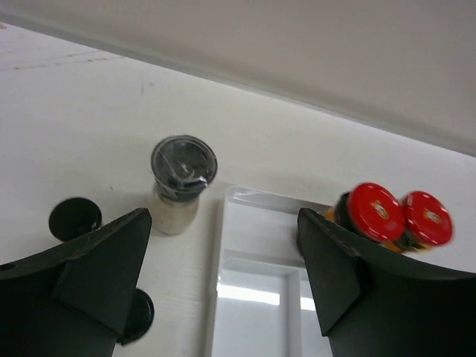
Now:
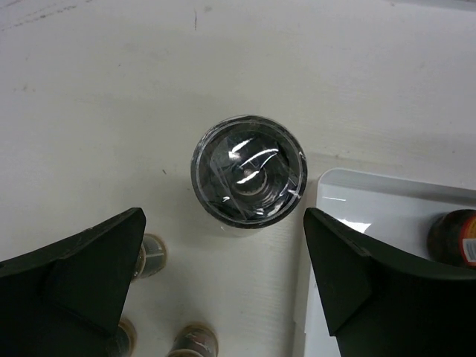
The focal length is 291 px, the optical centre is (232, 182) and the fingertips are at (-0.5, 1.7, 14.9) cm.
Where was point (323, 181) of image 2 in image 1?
[228, 197]
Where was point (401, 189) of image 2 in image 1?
[280, 207]
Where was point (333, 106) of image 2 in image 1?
[235, 153]
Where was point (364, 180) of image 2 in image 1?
[255, 196]
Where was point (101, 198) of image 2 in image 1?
[55, 205]
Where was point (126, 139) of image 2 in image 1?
[79, 161]
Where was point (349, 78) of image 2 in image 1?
[246, 137]
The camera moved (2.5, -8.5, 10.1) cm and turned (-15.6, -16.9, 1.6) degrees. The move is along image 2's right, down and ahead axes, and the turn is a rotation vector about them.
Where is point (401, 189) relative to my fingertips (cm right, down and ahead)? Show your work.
Match in image 1: (280, 207)
Lens distortion: small
Corrected for the turn = (280, 207) rotated by (15.6, 16.9, -1.6) degrees = (377, 122)
Disparity in y = 122 - 189 = -67 px
Pixels from centre = 122 - 182 = -60 px
Depth = (focal length * move down - pixels from centre * move ahead) / disparity = (291 * (-8.5) - (-60) * 10.1) / (-67) = (-2473.5 - (-606)) / (-67) = -1867.5 / (-67) = 27.9 cm
Right of the camera ~ 16.5 cm
Down from the camera ~ 0.6 cm
Offset = (right, down, depth) - fingertips = (16.5, 0.6, 27.9) - (-0.5, 1.7, 14.9) = (17.0, -1.1, 13.0) cm
Between the fingers? no
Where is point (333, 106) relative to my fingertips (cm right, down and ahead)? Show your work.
Match in image 1: (235, 153)
Lens distortion: small
Corrected for the turn = (235, 153) rotated by (15.6, 16.9, -1.6) degrees = (326, 63)
Disparity in y = 63 - 106 = -43 px
Pixels from centre = 63 - 182 = -119 px
Depth = (focal length * move down - pixels from centre * move ahead) / disparity = (291 * (-8.5) - (-119) * 10.1) / (-43) = (-2473.5 - (-1201.9)) / (-43) = -1271.6 / (-43) = 29.6 cm
Right of the camera = (x - centre x) * depth / focal length = (333 - 232) * 29.6 / 291 = 10.3 cm
Down from the camera = (y - centre y) * depth / focal length = (106 - 182) * 29.6 / 291 = -7.7 cm
Offset = (right, down, depth) - fingertips = (10.3, -7.7, 29.6) - (-0.5, 1.7, 14.9) = (10.8, -9.4, 14.7) cm
Between the fingers? no
